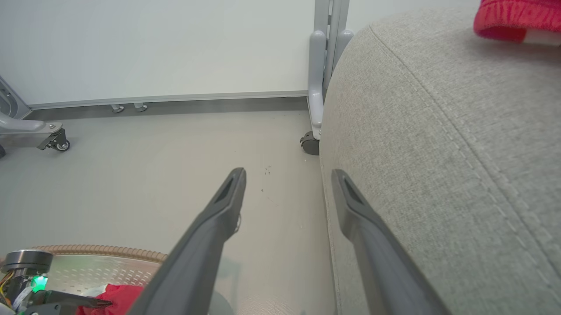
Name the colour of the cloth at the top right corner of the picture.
The cloth is red.
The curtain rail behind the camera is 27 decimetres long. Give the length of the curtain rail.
27 decimetres
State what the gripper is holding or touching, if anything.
The gripper is not holding anything.
What's the depth of the surface at 124,166 in this frame, in cm?
56.6 centimetres
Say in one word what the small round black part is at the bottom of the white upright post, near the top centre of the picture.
Caster
As seen in the photo, which lies farther from the camera: the floor located at 153,174 or the seat located at 438,153?
the floor
